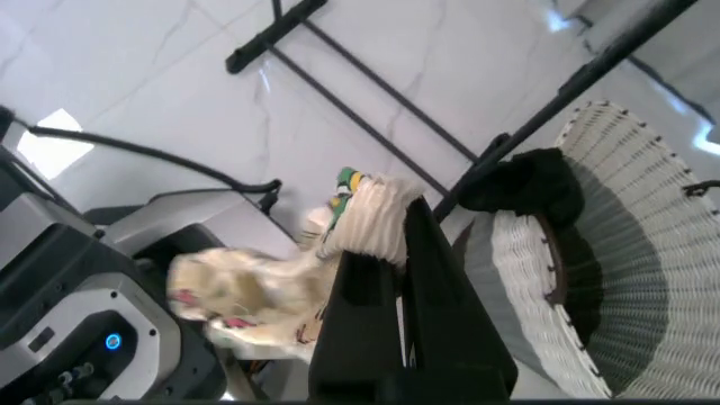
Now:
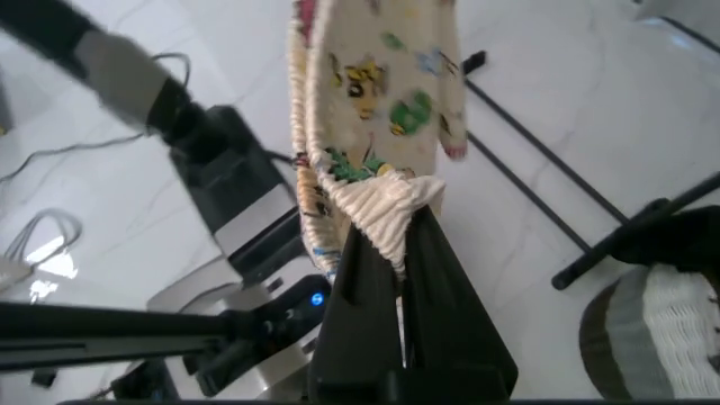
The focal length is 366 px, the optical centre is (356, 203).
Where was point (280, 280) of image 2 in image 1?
[49, 331]
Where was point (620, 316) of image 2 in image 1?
[475, 259]
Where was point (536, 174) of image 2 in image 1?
[391, 123]
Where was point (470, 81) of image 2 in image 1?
[311, 22]
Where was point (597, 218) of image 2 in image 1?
[452, 160]
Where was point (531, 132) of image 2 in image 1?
[382, 77]
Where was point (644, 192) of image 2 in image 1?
[489, 129]
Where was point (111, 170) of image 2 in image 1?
out of view
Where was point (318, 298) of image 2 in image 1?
[116, 340]
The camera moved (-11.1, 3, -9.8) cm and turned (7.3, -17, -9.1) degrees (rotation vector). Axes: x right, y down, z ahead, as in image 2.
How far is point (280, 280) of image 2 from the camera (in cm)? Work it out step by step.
In image 1: (49, 331)
Lens distortion: small
Corrected for the turn = (49, 331) rotated by (-7.3, 17, 9.1) degrees = (176, 321)
Disparity in x = 176 - 280 = -104 px
Pixels from centre = 176 - 356 = -180 px
Depth = (focal length * move right - pixels from centre * move ahead) / disparity = (366 * (-11.1) - (-180) * (-9.8)) / (-104) = (-4062.6 - 1764) / (-104) = -5826.6 / (-104) = 56.0 cm
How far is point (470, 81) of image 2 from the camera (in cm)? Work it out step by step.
In image 1: (311, 22)
Lens distortion: small
Corrected for the turn = (311, 22) rotated by (-7.3, 17, 9.1) degrees = (444, 78)
Disparity in x = 444 - 470 = -26 px
Pixels from centre = 444 - 356 = 88 px
Depth = (focal length * move right - pixels from centre * move ahead) / disparity = (366 * (-11.1) - 88 * (-9.8)) / (-26) = (-4062.6 - (-862.4)) / (-26) = -3200.2 / (-26) = 123.1 cm
